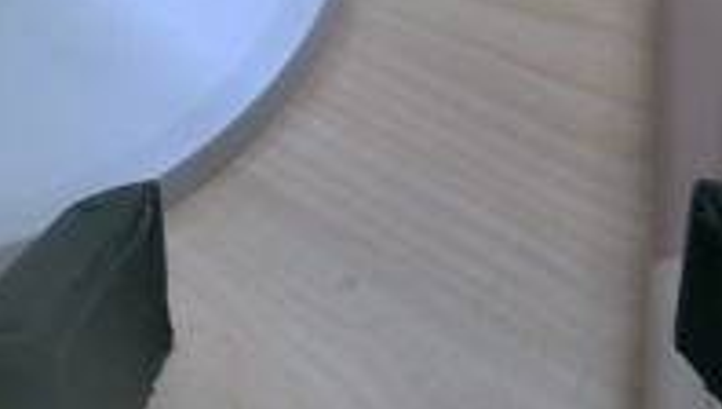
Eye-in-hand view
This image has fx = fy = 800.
<question>Guess how far the pinkish handle at 694,56 is from the lens. (in cm)</question>
<answer>18.3 cm.</answer>
<question>hey which is further back, pixel 154,341 or pixel 38,359</question>
<answer>Pixel 154,341.</answer>
<question>How far would I have to move to get from the pinkish handle at 694,56 to pixel 38,359 in a straight line (cm)?</question>
<answer>16.3 cm.</answer>
